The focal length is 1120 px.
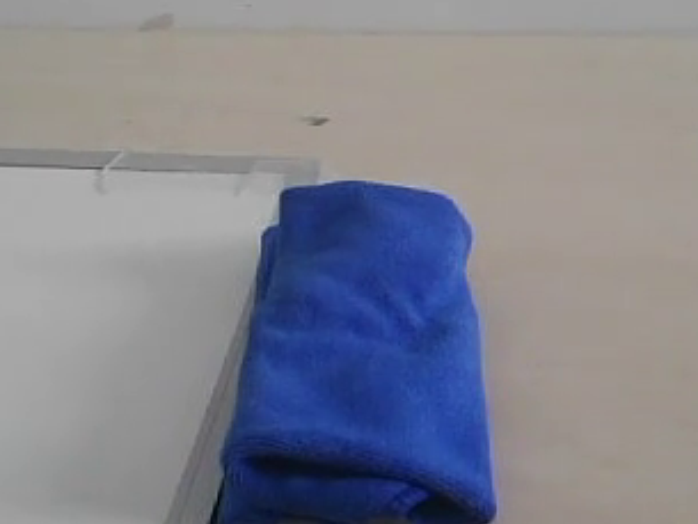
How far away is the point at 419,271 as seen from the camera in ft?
1.34

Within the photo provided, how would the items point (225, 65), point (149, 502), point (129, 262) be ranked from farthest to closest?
1. point (225, 65)
2. point (129, 262)
3. point (149, 502)

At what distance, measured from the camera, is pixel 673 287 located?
1.479ft

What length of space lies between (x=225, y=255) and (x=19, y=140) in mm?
167

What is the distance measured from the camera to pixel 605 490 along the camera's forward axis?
0.36m

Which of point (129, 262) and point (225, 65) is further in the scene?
point (225, 65)

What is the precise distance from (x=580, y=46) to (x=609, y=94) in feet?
0.21

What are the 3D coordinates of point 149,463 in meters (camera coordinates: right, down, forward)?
(-0.067, 0.067, 0.376)

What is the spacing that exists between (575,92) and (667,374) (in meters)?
0.23

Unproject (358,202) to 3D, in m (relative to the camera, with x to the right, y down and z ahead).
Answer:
(0.004, -0.023, 0.431)

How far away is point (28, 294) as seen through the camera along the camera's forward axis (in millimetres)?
464

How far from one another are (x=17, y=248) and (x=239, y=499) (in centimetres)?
20.3

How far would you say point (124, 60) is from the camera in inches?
26.16

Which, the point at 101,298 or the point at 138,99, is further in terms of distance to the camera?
the point at 138,99

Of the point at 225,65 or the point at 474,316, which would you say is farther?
the point at 225,65

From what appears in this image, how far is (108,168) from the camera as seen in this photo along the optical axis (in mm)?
551

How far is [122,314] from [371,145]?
17.3 cm

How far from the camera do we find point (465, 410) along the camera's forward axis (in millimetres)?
366

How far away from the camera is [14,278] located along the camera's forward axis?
0.47 meters

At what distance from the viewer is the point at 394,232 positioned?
1.372 feet

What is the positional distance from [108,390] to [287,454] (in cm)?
10.5

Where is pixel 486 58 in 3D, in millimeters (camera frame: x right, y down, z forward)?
(78, -115, 643)

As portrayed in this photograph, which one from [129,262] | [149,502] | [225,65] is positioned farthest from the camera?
[225,65]
